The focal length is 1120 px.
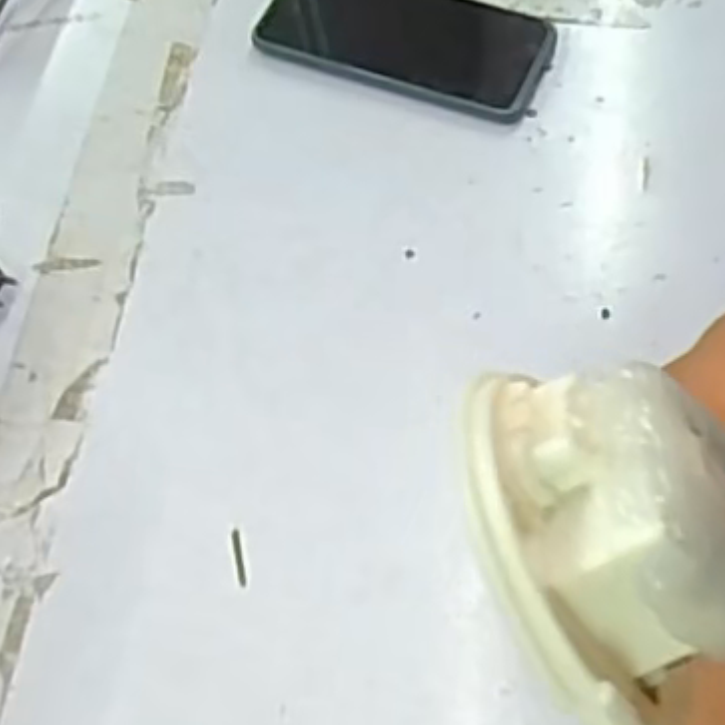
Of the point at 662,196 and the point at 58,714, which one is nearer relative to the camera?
the point at 58,714

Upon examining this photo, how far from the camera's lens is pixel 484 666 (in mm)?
458

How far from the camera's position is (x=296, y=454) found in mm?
513

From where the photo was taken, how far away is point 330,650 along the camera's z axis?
0.468 meters

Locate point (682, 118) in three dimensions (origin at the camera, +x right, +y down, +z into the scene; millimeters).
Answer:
(174, -133, 586)

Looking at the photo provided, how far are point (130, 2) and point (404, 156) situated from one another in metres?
0.200

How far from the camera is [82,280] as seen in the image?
56.7 centimetres

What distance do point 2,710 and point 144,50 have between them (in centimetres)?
35.7

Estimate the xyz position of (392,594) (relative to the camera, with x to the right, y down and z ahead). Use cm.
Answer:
(1.4, 9.7, 47.5)

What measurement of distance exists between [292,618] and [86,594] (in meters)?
0.089

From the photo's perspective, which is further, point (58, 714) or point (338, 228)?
point (338, 228)

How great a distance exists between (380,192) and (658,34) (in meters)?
0.194

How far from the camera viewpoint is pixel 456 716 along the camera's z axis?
45.0 cm

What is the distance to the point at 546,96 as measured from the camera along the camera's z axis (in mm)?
598

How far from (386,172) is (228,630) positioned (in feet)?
0.799

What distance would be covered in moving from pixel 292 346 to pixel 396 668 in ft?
0.526

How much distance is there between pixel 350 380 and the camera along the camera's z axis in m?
0.528

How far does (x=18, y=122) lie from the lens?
61.3cm

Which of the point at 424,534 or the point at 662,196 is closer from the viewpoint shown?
the point at 424,534

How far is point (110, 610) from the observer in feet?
1.607

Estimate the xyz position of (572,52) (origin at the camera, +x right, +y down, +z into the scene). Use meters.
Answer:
(0.119, -0.175, 0.613)
